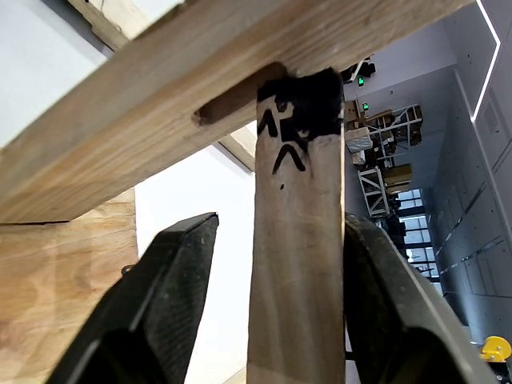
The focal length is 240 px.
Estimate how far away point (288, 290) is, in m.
0.07
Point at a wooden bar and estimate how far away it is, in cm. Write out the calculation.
Pixel: (296, 312)
Endpoints: (254, 226), (342, 226)
Span in pixels = 342 − 254 = 88 px
Real span ≈ 2.6 cm
Depth = focal length × real span / span in pixels = 240 × 2.6 / 88 = 7.1 cm
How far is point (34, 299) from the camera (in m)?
0.12
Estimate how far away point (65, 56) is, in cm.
14.9
